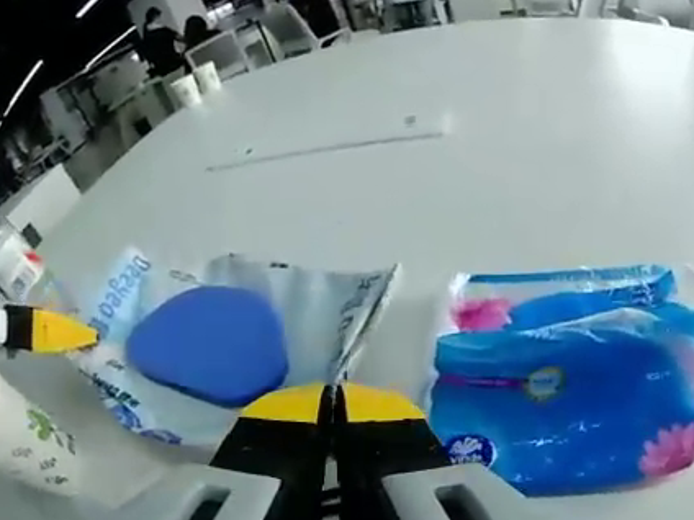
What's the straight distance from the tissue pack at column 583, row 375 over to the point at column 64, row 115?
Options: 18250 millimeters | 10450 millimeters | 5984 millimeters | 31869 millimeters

5984 millimeters

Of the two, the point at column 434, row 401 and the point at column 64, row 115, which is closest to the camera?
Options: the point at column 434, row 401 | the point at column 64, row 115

the point at column 434, row 401

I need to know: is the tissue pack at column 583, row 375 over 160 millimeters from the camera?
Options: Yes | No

No

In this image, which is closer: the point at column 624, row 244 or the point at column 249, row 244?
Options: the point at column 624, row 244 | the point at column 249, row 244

the point at column 624, row 244

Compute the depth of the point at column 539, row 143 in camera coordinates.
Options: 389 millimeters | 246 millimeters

246 millimeters

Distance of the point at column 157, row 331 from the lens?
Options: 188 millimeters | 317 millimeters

188 millimeters

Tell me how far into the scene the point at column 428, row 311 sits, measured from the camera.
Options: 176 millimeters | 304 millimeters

176 millimeters

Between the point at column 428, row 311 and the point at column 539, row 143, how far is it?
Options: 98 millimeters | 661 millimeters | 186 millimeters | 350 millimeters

186 millimeters

